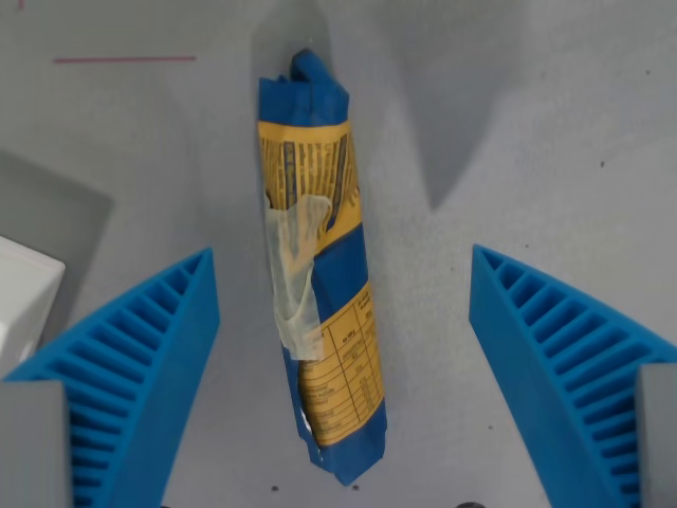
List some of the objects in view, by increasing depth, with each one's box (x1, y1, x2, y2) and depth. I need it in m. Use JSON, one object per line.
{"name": "blue yellow wrapped package", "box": [258, 50, 387, 485], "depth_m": 0.220}
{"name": "white box", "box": [0, 237, 65, 378], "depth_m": 0.221}

